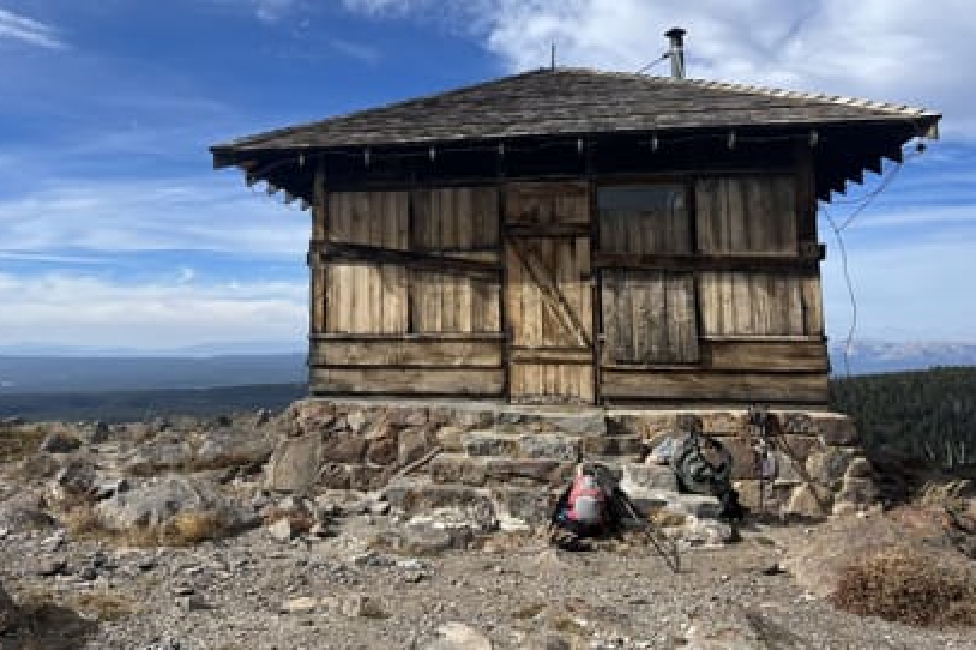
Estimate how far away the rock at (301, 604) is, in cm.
716.8
